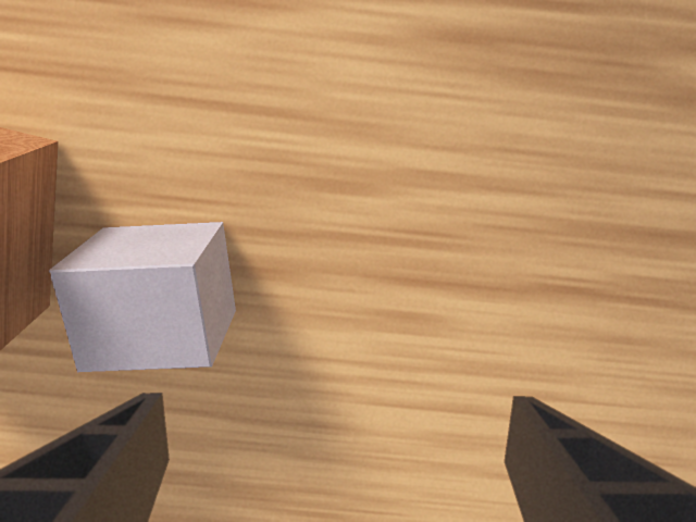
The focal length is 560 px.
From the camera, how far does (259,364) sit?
213 mm

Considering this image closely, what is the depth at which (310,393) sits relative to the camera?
0.714 feet

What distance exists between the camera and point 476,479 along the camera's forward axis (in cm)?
23.3

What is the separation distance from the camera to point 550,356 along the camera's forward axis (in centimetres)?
21.0

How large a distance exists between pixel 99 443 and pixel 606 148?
0.543 ft

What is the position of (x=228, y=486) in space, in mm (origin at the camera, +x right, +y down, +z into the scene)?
(-50, 94, 236)

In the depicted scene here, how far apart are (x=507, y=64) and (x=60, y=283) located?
5.75 inches

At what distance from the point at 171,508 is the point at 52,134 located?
6.26 inches

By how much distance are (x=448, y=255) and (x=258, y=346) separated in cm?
7.8

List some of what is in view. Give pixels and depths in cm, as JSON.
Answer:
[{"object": "block", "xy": [147, 297], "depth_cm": 16.1}]

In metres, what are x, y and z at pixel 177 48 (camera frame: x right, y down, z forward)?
(-0.052, -0.064, 0.171)

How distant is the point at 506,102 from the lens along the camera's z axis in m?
0.176

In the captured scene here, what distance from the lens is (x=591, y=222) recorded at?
0.625 feet

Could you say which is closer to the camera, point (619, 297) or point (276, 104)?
point (276, 104)

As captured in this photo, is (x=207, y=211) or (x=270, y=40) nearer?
(x=270, y=40)

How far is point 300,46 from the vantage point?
0.559ft

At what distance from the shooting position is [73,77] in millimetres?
174

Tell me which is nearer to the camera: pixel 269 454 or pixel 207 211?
pixel 207 211
